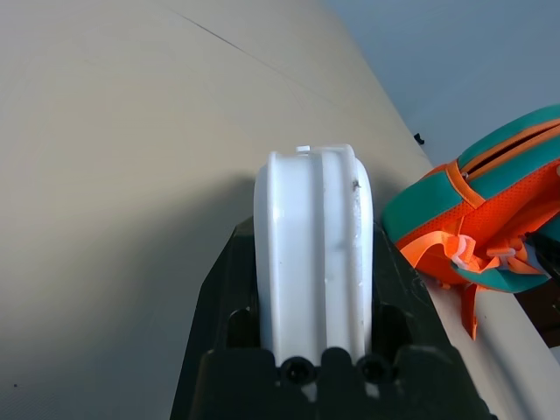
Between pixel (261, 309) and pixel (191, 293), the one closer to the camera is pixel (261, 309).
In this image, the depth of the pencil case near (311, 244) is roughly 8.3 centimetres.
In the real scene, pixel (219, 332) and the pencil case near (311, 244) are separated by 2.9 centimetres, point to point.
